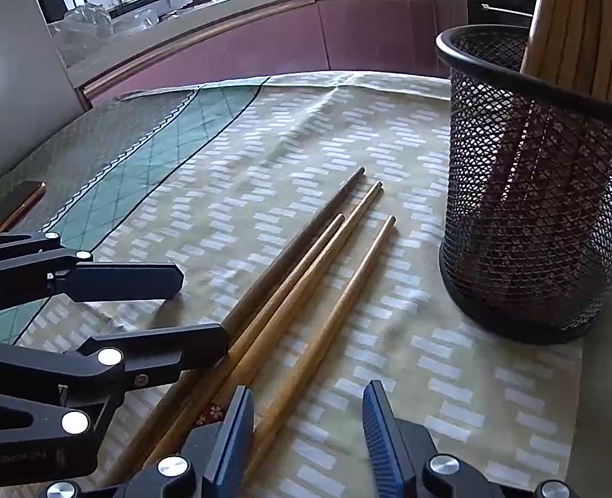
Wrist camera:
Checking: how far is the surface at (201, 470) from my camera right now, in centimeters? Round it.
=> 7 cm
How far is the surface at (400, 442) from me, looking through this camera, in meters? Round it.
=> 0.08 m
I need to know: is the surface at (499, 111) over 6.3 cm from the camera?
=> Yep
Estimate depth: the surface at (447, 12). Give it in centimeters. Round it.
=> 179 cm
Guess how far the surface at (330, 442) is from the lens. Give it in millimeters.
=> 113 mm
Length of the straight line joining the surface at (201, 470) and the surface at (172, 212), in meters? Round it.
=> 0.18 m
